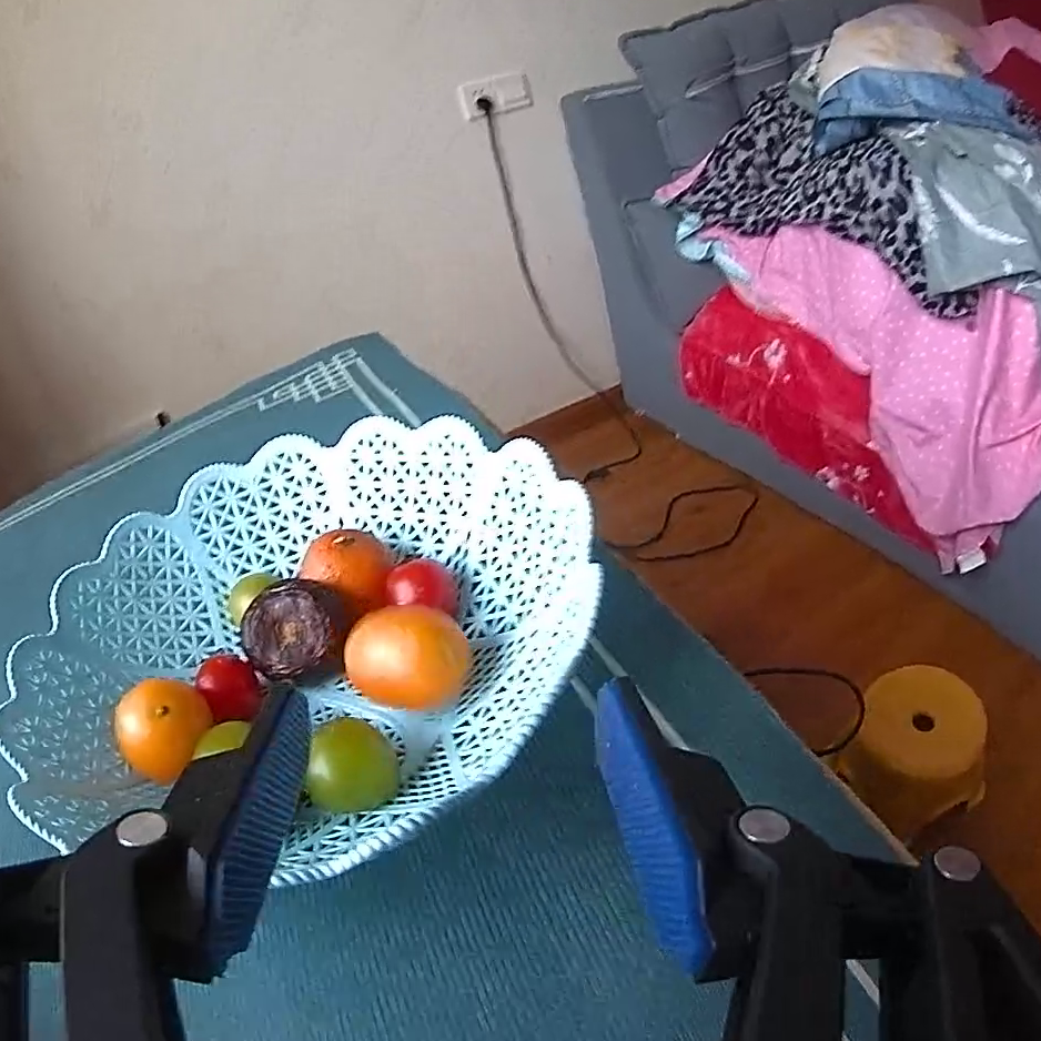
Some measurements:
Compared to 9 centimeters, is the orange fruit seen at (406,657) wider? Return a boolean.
False
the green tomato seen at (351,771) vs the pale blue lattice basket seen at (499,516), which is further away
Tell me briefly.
Farther: the pale blue lattice basket
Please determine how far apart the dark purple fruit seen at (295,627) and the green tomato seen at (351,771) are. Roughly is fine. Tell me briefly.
Close to 7 centimeters.
